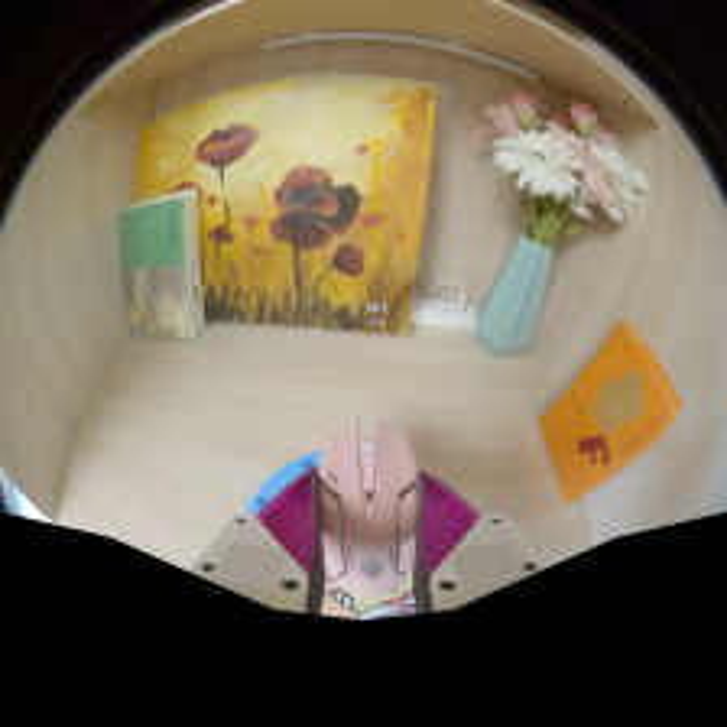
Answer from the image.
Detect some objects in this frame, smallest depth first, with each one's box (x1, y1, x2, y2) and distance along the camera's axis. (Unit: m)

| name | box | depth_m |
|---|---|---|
| green book | [120, 188, 204, 341] | 0.309 |
| poppy flower painting | [133, 75, 435, 334] | 0.319 |
| light blue vase | [474, 237, 552, 357] | 0.366 |
| white power strip | [412, 299, 477, 331] | 0.465 |

